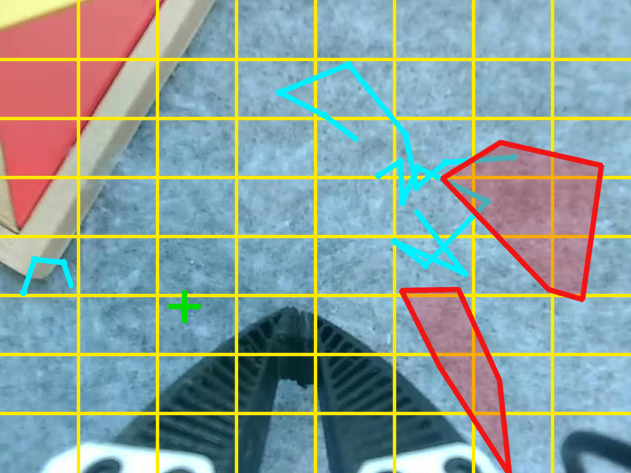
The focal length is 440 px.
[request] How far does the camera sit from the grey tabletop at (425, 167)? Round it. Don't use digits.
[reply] Fourteen centimetres.
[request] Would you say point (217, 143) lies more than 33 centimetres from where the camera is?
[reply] No.
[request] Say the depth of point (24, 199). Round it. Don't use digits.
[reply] Fourteen centimetres.
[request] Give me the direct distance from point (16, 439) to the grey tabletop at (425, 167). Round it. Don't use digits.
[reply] Fifteen centimetres.
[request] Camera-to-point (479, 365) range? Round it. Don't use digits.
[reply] Thirteen centimetres.
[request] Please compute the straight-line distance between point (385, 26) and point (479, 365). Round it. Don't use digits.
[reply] Eleven centimetres.
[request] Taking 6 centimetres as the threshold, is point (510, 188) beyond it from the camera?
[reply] Yes.
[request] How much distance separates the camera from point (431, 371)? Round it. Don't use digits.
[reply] Thirteen centimetres.
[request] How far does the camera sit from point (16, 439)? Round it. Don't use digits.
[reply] Fourteen centimetres.
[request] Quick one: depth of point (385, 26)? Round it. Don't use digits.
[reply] Fifteen centimetres.
